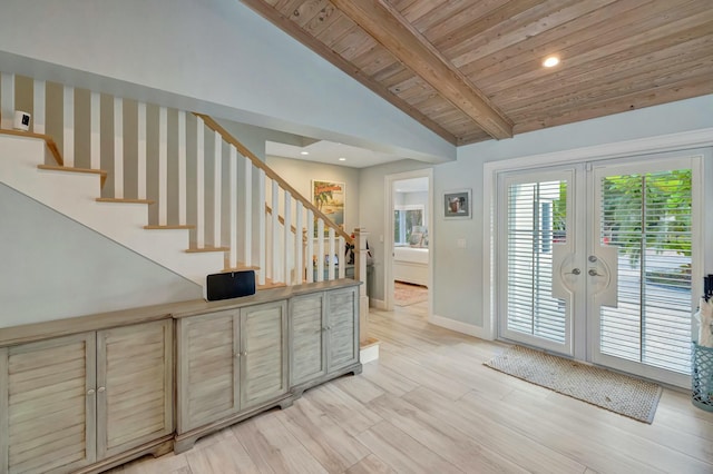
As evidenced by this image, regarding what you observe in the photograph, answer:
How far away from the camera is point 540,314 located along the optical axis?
3369mm

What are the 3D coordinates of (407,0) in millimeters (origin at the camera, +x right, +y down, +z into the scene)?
(323, -1507, 2021)

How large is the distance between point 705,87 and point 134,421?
4432mm

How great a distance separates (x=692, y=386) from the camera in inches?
95.7

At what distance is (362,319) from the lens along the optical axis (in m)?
3.25

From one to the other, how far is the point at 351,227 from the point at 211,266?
3430 millimetres

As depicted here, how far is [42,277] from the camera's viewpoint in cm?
173

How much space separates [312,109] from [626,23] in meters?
2.11

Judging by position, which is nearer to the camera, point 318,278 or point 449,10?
point 449,10

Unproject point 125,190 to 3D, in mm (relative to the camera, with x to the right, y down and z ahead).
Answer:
(-1946, -389, 2674)

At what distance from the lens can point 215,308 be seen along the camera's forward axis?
2031 mm

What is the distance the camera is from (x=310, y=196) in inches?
198

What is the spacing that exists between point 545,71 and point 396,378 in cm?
281

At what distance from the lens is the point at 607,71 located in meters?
2.38

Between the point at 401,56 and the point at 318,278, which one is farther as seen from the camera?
the point at 318,278

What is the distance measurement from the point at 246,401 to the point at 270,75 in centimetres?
233

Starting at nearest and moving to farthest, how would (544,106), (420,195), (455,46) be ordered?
(455,46) < (544,106) < (420,195)

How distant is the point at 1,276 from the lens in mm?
1623

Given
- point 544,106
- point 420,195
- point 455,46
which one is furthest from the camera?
point 420,195

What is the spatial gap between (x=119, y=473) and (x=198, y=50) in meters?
2.53

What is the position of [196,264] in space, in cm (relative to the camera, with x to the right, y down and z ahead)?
(-112, 19, 222)

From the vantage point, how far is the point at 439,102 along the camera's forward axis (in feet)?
10.1

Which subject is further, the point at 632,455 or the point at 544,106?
the point at 544,106
